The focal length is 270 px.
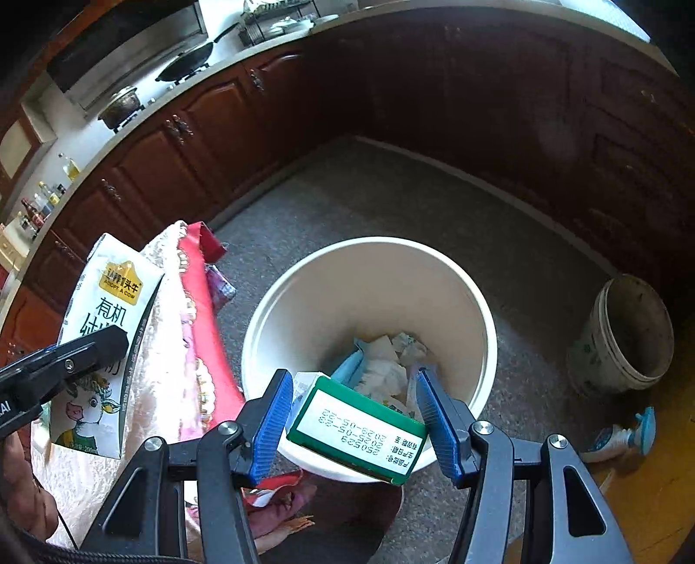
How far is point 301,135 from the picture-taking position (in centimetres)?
124.2

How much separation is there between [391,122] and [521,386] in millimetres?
1228

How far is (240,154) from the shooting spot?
1117 millimetres

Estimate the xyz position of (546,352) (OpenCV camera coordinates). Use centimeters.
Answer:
(54.6, 12.2, 59.4)

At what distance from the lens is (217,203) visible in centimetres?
121.5

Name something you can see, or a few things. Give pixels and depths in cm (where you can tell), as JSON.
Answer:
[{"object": "red cloth", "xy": [203, 313], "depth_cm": 27.3}, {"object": "spray bottle", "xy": [621, 436]}, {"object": "dirty smaller bucket", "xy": [626, 334]}]

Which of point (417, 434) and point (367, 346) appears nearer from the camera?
point (417, 434)

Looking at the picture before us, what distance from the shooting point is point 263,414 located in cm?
8.4

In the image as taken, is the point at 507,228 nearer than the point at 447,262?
No

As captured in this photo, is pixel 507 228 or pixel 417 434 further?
pixel 507 228

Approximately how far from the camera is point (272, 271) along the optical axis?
3.340 feet

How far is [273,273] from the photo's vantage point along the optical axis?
1010 millimetres

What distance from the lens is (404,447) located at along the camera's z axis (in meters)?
0.094

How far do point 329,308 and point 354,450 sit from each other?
31.6 centimetres

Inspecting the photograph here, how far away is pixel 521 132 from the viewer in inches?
23.01

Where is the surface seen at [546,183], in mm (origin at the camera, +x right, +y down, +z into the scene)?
(656, -418, 647)

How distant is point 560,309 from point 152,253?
1.002 m

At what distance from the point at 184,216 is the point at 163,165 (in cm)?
30.7
